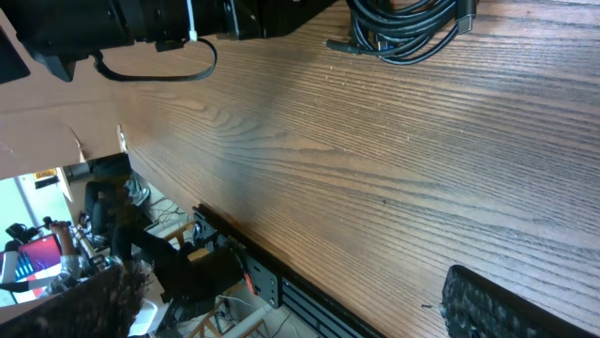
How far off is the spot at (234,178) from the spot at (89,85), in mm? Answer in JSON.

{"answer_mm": 548}

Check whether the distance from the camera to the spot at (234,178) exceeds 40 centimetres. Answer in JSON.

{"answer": true}

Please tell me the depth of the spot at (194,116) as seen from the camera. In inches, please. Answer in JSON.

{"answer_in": 20.1}

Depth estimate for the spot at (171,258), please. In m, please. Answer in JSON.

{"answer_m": 0.426}

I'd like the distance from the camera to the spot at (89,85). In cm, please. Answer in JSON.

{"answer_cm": 75.1}

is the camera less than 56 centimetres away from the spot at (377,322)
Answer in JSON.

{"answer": true}

